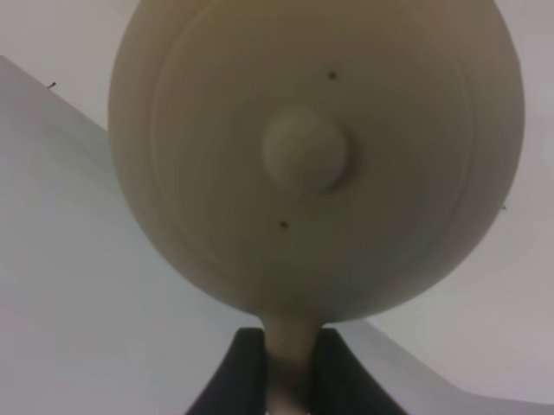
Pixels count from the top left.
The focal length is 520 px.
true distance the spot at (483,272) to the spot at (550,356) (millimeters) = 110
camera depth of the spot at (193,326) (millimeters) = 376
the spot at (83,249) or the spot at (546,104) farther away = spot at (83,249)
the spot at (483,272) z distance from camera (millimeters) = 316
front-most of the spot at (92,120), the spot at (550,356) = spot at (92,120)
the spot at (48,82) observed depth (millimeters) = 296
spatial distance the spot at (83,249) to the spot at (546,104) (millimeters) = 275
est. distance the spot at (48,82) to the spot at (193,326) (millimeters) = 187
